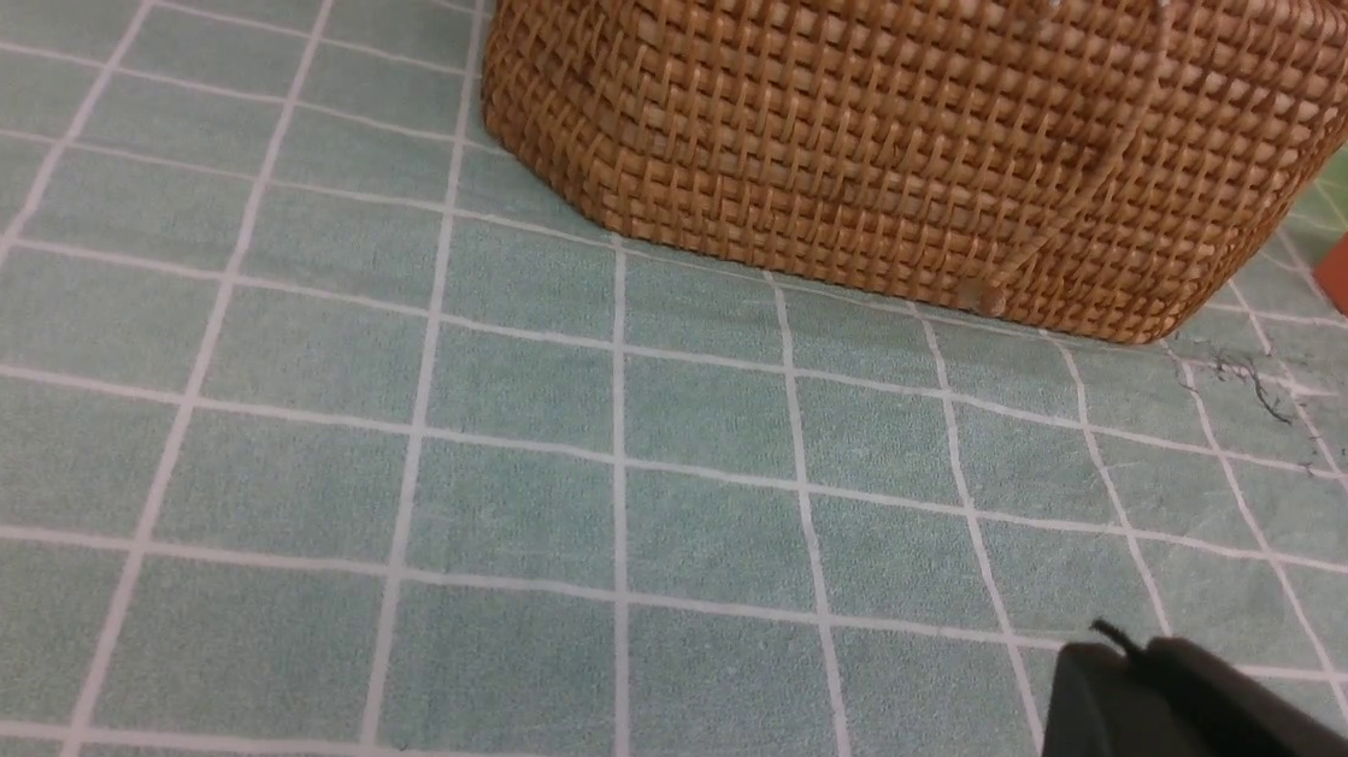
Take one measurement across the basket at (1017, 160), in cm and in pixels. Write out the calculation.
True size ≈ 22.6 cm
Edge pixels: (534, 171), (1317, 171)
Size in the image = 1317 − 534 = 783 px
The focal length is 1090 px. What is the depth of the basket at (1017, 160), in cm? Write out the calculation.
Depth = focal length × true size / size in the image = 1090 × 22.6 / 783 = 31.5 cm
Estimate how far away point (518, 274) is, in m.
0.285
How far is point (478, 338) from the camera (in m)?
0.266
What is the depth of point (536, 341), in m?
0.272
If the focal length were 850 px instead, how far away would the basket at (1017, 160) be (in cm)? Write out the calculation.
Depth = focal length × true size / size in the image = 850 × 22.6 / 783 = 24.5 cm
